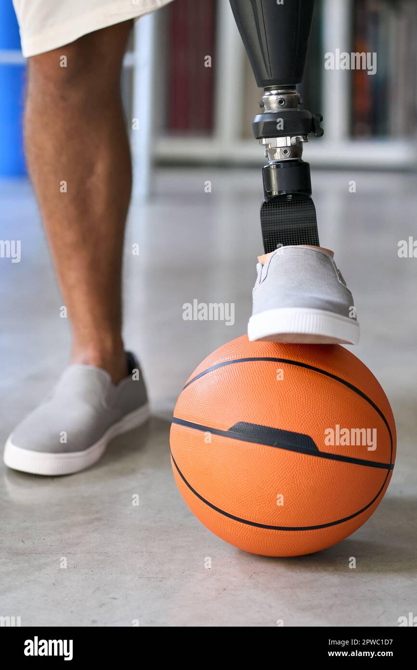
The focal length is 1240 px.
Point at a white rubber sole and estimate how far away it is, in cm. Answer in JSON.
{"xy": [302, 326], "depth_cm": 127.1}
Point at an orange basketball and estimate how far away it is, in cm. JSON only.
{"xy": [282, 446], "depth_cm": 130.7}
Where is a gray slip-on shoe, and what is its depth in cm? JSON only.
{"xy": [302, 300], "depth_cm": 128.9}
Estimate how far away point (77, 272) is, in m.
1.757
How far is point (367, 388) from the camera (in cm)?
136.0
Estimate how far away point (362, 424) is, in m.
1.326
